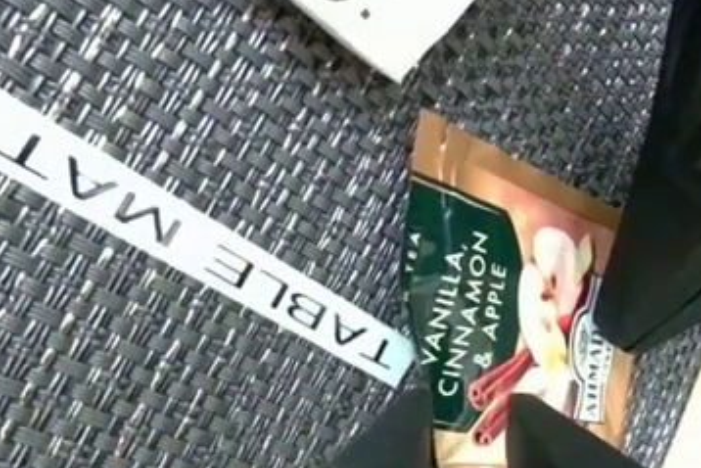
Check whether the end effector's approach axis comes within 3 centimetres of the green-and-tan tea sachet seen at [506, 292]. (yes/no)
Yes
Hey, is the white strip seen at [126, 212] within 10 centimetres of your fingertips right now? (yes/no)
Yes
What is the forward (approach-axis) distance from the jaw tips to the green-and-tan tea sachet seen at [506, 292]? [centimetres] Just the number.
3.5
